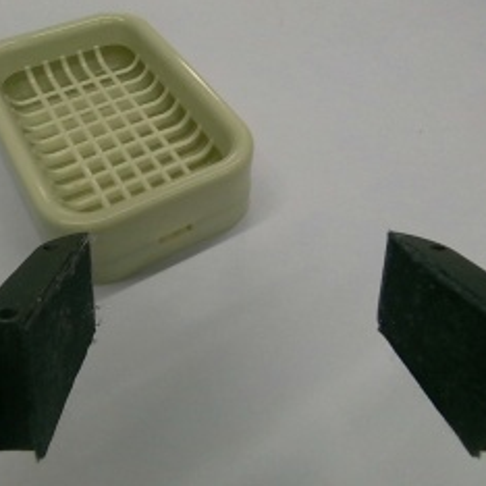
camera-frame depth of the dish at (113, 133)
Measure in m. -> Depth: 0.193 m.
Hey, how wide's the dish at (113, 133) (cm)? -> Around 8.3 cm, I'd say.
